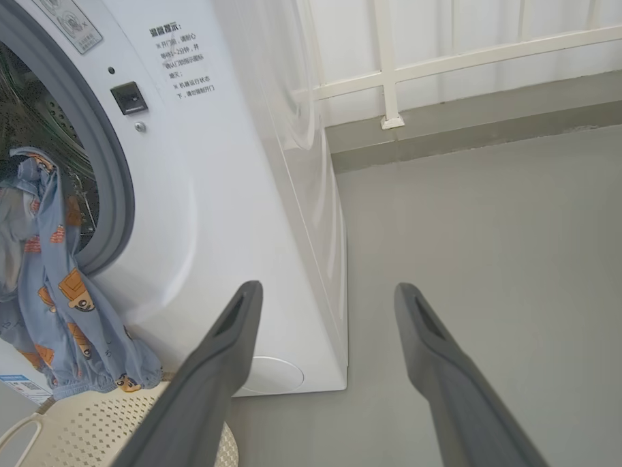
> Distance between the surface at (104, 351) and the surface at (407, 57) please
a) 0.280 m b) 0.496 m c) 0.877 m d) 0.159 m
c)
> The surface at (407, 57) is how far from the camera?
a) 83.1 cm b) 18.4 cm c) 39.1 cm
a)
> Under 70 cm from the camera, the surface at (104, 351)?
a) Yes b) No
a)
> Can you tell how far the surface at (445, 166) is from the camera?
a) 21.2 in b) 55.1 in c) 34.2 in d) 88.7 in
c)
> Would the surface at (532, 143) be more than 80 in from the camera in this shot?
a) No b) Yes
a)
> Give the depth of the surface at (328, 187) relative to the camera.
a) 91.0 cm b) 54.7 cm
b)
